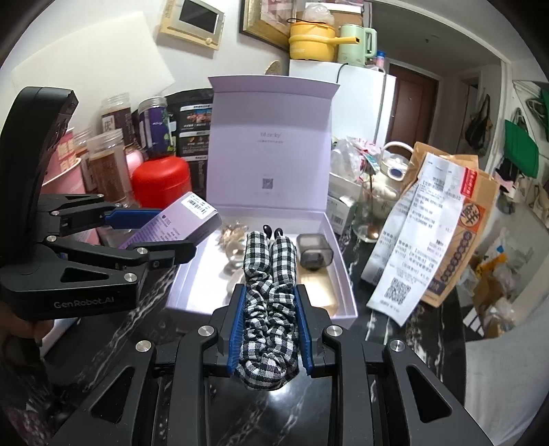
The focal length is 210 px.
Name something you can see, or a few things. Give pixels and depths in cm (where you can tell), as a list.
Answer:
- carton (175,223): 15.8 cm
- black-and-white checked scrunchie (269,292): 10.9 cm
- black marble table (422,329): 24.5 cm
- clear clip (233,256)
- gold block (317,290): 26.1 cm
- dark grey cap (314,254): 27.1 cm

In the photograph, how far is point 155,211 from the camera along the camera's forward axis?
16.9cm

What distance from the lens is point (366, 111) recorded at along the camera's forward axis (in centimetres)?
77.0

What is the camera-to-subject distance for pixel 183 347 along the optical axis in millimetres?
66

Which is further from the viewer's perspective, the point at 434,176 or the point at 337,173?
the point at 337,173

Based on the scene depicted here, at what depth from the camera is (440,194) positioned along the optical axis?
223 millimetres

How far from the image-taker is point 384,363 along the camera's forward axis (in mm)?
61

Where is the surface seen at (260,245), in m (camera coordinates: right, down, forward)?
(-0.006, 0.007, 0.128)

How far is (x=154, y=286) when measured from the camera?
0.960 ft

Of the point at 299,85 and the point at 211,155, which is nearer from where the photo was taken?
the point at 299,85

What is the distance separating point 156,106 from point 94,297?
35.7 cm

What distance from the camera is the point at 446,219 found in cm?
21.6

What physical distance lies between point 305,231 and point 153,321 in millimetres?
309

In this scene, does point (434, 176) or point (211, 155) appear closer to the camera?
point (434, 176)

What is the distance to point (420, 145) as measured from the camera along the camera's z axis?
247mm

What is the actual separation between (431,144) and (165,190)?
12.488 feet

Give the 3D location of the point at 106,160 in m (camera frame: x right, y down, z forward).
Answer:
(-0.220, -0.099, 0.207)

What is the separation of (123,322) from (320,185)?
1.304 feet
